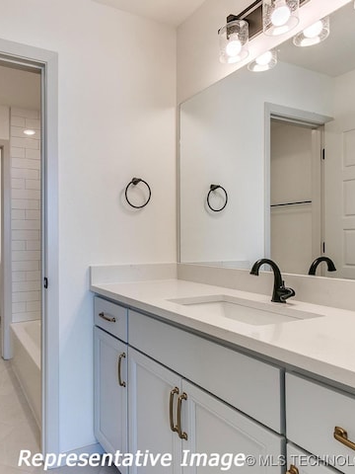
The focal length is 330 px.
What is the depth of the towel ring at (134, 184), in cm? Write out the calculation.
Edges: (137, 177), (137, 209)
Real span ≈ 19.0 cm
Span in the image = 209 - 177 = 32 px
Distance from the camera = focal length · real span / span in the image = 330 · 19.0 / 32 = 195.9 cm
